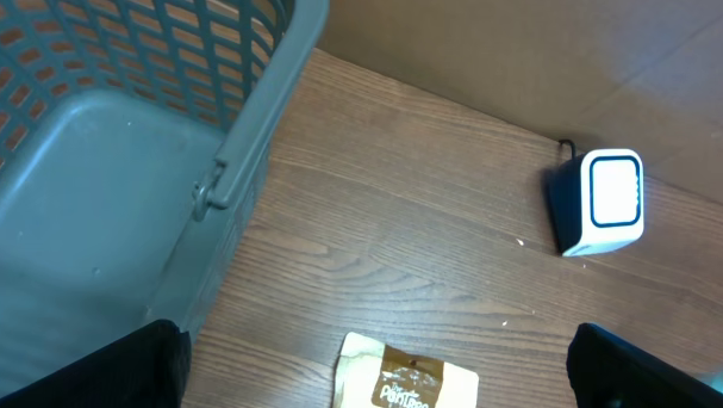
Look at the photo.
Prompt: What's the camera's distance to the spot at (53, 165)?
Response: I'd say 16.2 in.

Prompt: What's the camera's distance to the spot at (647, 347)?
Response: I'd say 19.1 in.

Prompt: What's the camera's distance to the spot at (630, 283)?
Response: I'd say 20.1 in.

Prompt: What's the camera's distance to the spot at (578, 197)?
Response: I'd say 17.9 in.

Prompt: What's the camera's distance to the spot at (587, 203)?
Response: I'd say 17.7 in.

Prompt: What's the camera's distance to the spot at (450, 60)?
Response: I'd say 19.5 in.

